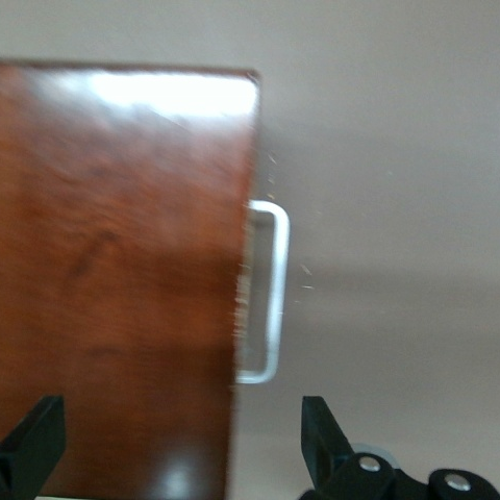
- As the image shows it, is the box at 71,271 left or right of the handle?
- Left.
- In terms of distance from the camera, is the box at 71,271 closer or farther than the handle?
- Closer.
